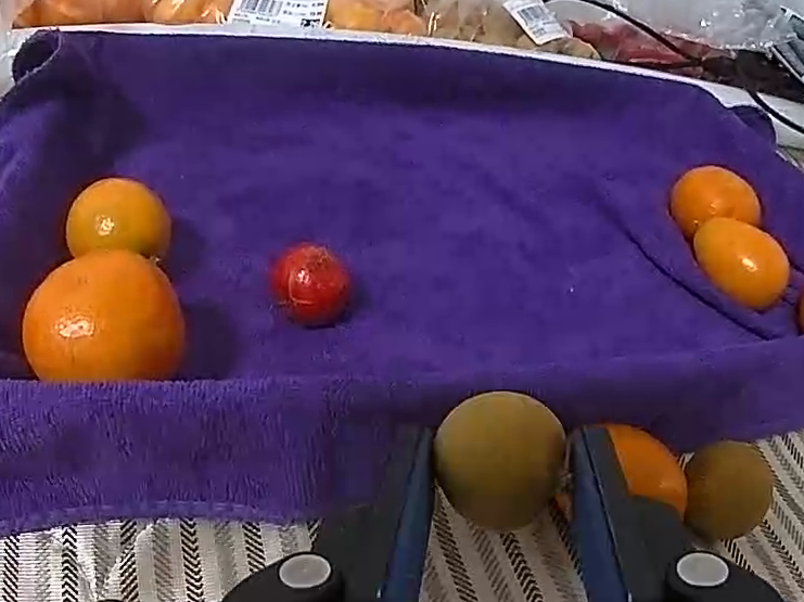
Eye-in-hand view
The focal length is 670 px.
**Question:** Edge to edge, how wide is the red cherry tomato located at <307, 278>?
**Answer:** ~2.5 cm

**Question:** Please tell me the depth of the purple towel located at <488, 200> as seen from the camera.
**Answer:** ~27.3 cm

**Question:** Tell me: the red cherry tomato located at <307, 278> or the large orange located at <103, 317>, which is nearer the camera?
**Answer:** The large orange

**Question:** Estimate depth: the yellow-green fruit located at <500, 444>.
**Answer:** ~11.6 cm

